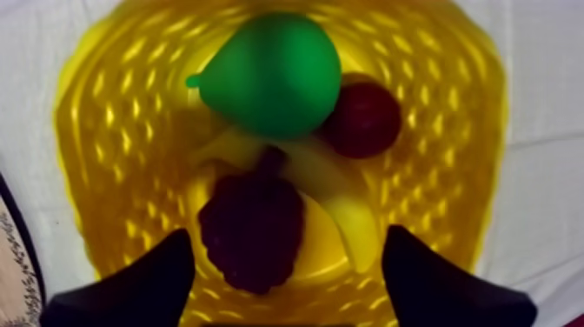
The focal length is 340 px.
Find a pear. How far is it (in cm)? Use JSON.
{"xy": [274, 74], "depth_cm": 15.2}
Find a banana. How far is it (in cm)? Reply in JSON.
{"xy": [348, 209], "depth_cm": 21.0}
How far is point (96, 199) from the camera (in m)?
0.13
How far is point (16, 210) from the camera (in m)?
0.22
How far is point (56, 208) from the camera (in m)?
0.23
